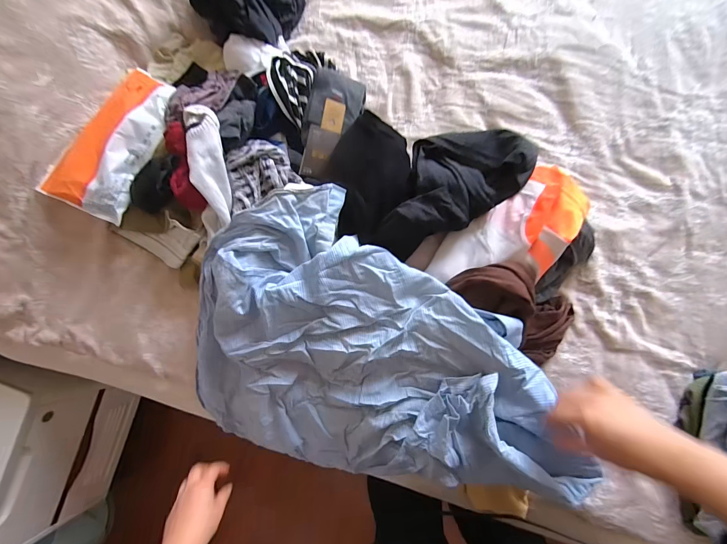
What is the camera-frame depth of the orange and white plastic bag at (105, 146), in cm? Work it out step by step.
Edge pixels: (144, 70), (75, 207)
True size across the line of sight: about 26.4 cm
Size in the image = sqrt((144 - 75)^2 + (207 - 70)^2) = 153 px
Focal length: about 330 px
Distance = focal length * true size / size in the image = 330 * 26.4 / 153 = 56.9 cm
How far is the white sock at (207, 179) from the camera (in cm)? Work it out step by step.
Edge pixels: (196, 104), (218, 231)
True size across the line of sight: about 19.8 cm
Size in the image = sqrt((218 - 196)^2 + (231 - 104)^2) = 129 px
Distance = focal length * true size / size in the image = 330 * 19.8 / 129 = 50.7 cm
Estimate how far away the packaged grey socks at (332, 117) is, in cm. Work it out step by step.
Edge pixels: (343, 73), (315, 180)
True size across the line of sight: about 18.7 cm
Size in the image = sqrt((343 - 315)^2 + (180 - 73)^2) = 111 px
Distance = focal length * true size / size in the image = 330 * 18.7 / 111 = 55.6 cm
